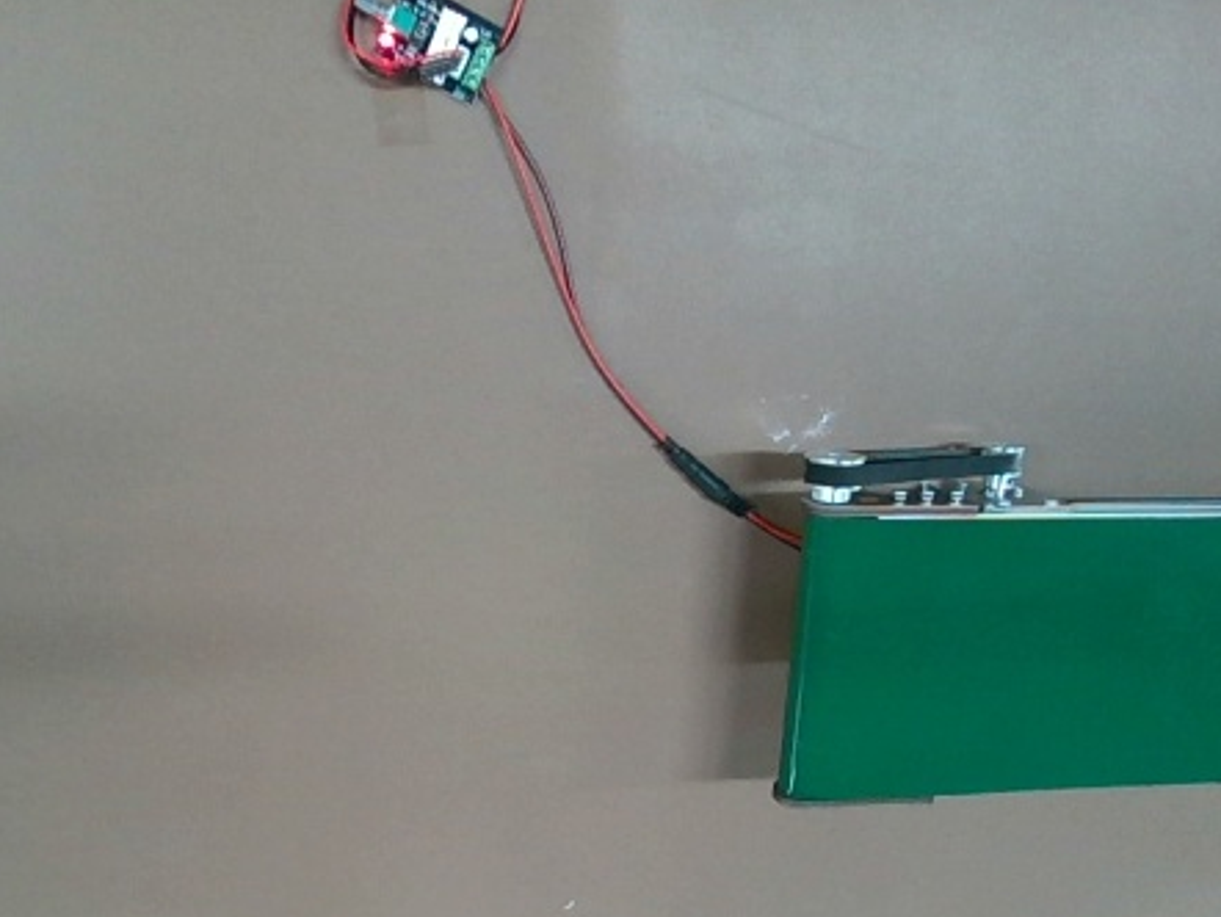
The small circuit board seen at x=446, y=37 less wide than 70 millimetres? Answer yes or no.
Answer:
Yes
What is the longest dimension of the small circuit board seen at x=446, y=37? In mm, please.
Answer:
49
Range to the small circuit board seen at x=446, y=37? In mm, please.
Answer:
474
